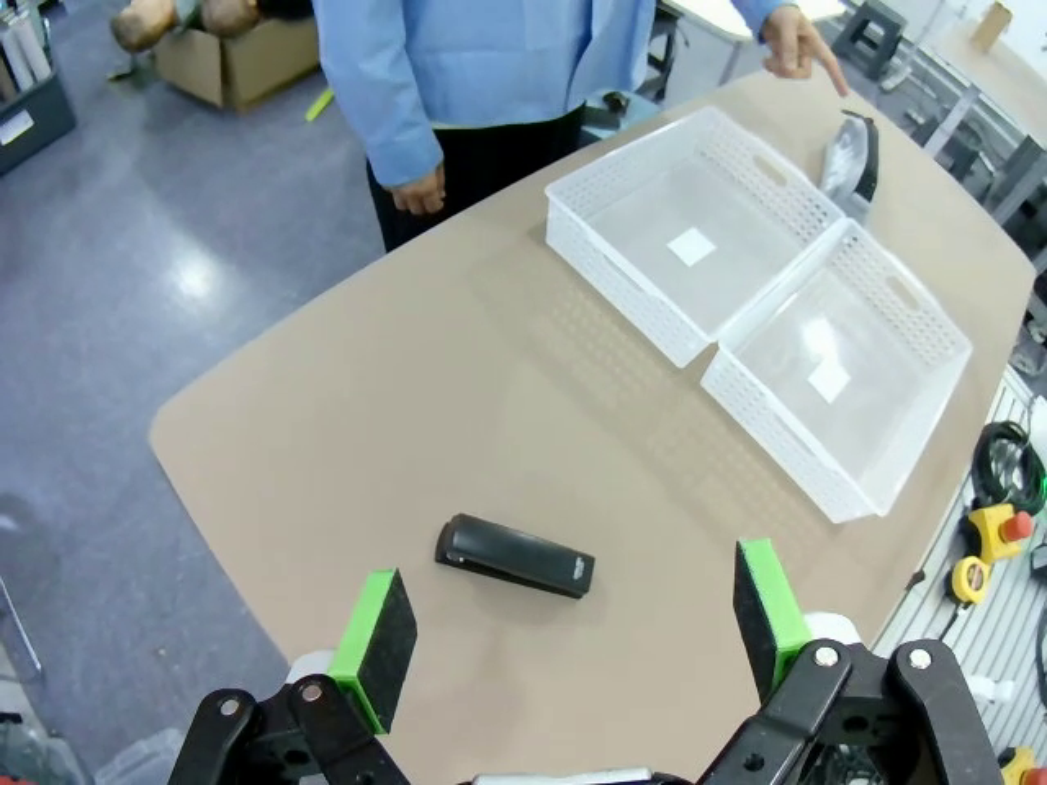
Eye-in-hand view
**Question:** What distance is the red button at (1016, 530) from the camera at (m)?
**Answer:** 0.589

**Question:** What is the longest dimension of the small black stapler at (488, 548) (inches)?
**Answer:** 4.5

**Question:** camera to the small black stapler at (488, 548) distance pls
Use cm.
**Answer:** 40.8

